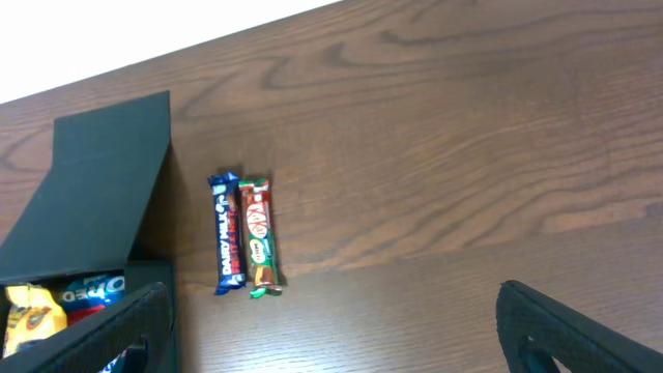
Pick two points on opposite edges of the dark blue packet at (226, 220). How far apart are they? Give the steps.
Real size ≈ 13.8 cm
Endpoints: (223, 174), (231, 288)
Apparent size = √((231 - 223)² + (288 - 174)²) = 114 px
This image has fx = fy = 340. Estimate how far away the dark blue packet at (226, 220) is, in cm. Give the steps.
Distance = focal length × real size / apparent size = 340 × 13.8 / 114 = 41.2 cm
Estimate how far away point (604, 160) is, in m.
0.355
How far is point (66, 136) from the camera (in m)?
0.506
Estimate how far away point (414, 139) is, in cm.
40.0
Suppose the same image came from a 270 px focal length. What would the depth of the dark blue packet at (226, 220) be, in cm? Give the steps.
Distance = focal length × real size / apparent size = 270 × 13.8 / 114 = 32.7 cm
